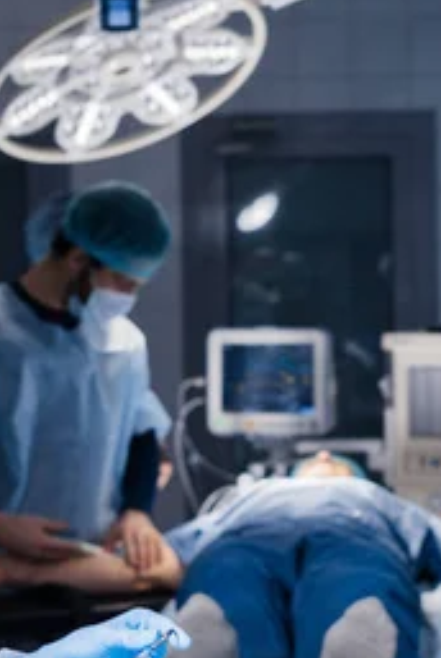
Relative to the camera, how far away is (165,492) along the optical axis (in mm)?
6442

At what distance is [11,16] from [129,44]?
289cm

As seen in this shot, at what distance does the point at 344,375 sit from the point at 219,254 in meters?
0.59

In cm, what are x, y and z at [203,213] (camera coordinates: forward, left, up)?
(645, 6, 39)

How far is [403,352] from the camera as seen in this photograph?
5192mm

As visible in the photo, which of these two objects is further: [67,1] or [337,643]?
[67,1]

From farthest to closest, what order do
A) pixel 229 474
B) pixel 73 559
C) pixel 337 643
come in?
pixel 229 474, pixel 73 559, pixel 337 643

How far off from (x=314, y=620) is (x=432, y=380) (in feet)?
6.80

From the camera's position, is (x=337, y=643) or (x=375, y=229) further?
(x=375, y=229)

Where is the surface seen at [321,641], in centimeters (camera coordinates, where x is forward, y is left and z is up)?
(314, -17, -51)

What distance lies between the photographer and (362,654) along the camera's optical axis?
297 cm

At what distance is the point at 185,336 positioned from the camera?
643 centimetres

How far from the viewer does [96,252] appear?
399 centimetres

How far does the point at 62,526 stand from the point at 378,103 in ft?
9.57

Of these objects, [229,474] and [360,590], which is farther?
[229,474]

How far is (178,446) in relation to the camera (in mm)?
6242

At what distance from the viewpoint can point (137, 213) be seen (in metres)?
3.92

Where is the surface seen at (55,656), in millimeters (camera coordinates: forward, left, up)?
(2038, 176, -349)

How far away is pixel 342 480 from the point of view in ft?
13.6

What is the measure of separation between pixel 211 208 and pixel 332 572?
3.16 m

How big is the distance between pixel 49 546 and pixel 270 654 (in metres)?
0.84

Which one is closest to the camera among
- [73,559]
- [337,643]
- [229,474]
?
[337,643]

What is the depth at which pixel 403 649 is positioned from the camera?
10.3 feet
